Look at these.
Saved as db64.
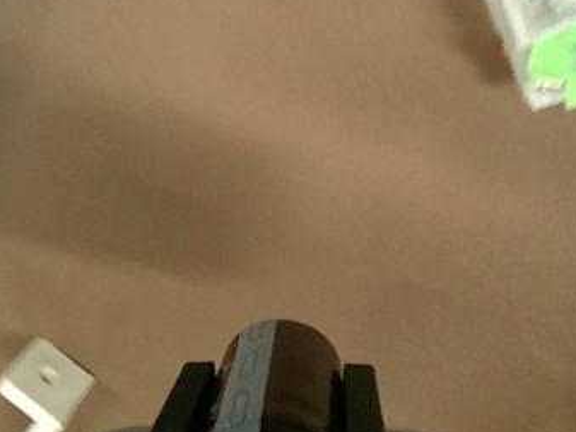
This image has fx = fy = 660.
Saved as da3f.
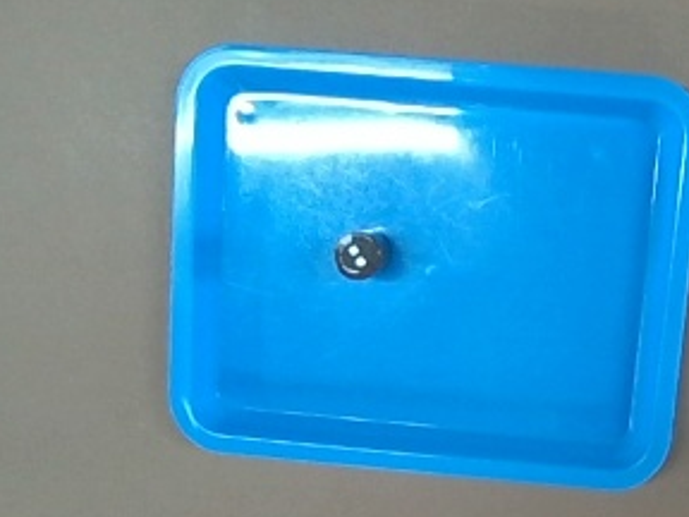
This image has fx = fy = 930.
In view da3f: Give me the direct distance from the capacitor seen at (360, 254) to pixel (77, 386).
Close to 23.5 cm.
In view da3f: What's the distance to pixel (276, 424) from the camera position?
Somewhere near 64.2 cm.
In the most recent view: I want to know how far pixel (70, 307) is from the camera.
Pixel (70, 307) sits about 67.8 cm away.
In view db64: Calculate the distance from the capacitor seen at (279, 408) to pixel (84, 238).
Straight line: 11.7 cm.
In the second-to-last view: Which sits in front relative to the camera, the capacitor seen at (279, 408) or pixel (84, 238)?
The capacitor seen at (279, 408), by the look of it.
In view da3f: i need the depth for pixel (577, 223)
Maybe 60.1 cm.
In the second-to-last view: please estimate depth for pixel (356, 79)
The camera is 19.5 cm from pixel (356, 79).
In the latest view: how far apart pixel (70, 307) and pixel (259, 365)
About 13.8 cm, straight-line.
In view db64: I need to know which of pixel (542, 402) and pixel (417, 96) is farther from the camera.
It's pixel (542, 402).
